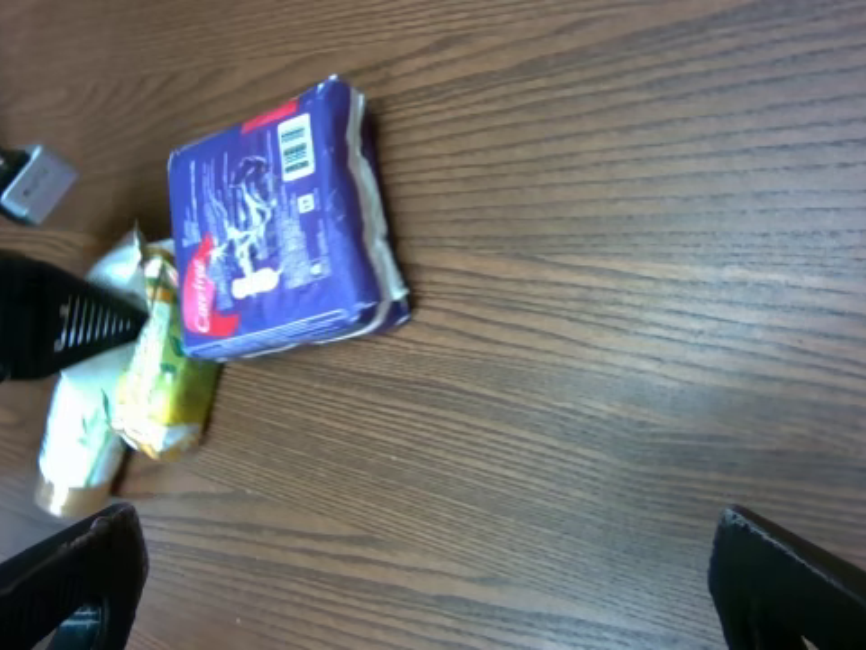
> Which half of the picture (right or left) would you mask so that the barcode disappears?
left
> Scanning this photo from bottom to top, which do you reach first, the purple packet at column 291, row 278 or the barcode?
the purple packet
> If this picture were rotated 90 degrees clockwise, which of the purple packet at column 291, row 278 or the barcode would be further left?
the purple packet
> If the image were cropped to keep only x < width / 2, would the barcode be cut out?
no
